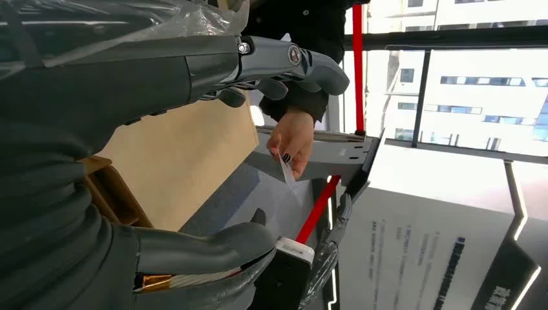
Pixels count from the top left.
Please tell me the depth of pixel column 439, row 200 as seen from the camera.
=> 2.41 metres
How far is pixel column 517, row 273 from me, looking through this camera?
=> 2.40 metres
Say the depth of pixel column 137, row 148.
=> 0.51 metres
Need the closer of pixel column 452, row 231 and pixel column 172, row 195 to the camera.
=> pixel column 172, row 195
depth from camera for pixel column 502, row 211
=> 2.21 metres
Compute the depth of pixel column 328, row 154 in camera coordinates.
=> 1.43 metres
